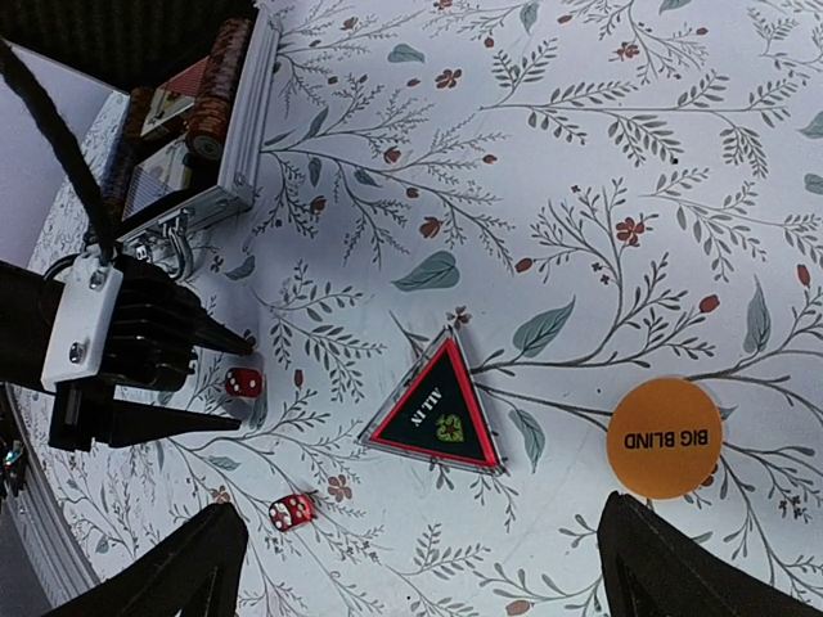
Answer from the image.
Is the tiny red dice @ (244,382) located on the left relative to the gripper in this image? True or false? true
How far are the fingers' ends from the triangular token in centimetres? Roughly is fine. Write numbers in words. ten centimetres
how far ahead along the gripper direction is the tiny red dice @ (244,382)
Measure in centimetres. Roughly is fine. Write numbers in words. twelve centimetres
